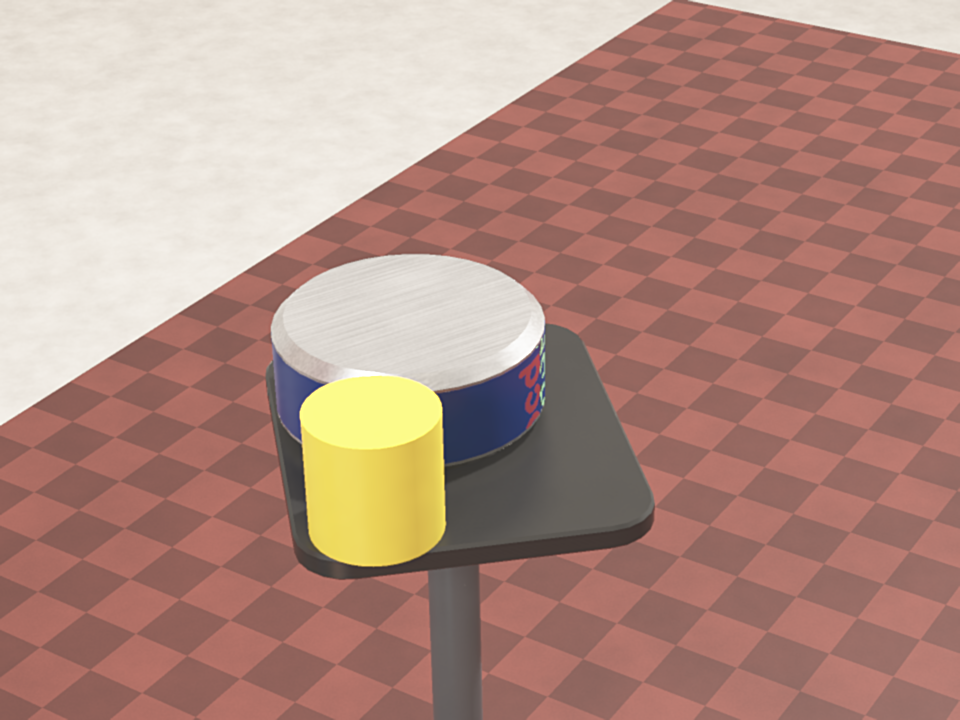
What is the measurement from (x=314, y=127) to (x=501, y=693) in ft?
8.229

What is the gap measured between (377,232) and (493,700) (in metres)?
0.445

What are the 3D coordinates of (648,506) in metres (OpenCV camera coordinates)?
(0.049, 0.043, 0.591)

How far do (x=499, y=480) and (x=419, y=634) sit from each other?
0.291 metres

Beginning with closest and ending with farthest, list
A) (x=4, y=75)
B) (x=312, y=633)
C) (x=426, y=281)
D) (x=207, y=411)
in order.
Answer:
(x=426, y=281)
(x=312, y=633)
(x=207, y=411)
(x=4, y=75)

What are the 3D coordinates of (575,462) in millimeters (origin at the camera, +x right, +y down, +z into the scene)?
(29, 31, 612)

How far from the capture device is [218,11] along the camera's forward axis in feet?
12.331

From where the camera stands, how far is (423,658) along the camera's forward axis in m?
0.866

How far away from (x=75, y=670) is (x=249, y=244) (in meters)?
2.086

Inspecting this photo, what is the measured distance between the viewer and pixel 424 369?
593mm

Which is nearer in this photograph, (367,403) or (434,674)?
(367,403)

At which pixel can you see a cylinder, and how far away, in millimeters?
(374, 469), 551 millimeters

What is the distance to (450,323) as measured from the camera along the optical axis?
61.6 cm

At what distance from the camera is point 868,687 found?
2.771 feet

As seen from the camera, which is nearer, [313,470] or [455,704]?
[313,470]

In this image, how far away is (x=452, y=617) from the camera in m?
0.656

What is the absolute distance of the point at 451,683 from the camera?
2.198 ft

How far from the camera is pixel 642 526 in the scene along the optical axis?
1.927 ft
